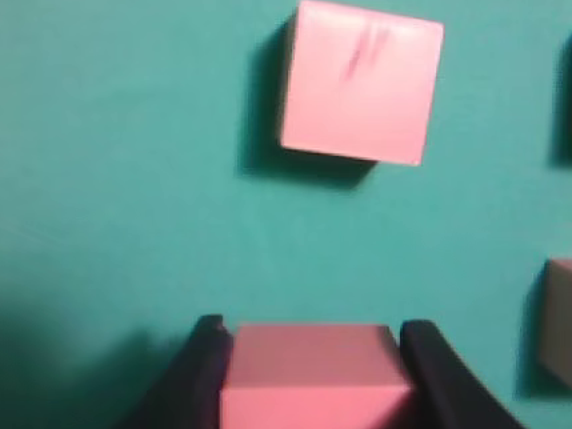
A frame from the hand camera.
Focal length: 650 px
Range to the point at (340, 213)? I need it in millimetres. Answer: 165 millimetres
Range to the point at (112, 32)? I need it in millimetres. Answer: 150 millimetres
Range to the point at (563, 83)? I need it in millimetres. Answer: 160 millimetres
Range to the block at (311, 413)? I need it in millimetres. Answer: 93 millimetres
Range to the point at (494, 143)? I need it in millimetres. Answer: 163 millimetres
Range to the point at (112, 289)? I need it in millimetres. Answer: 165 millimetres
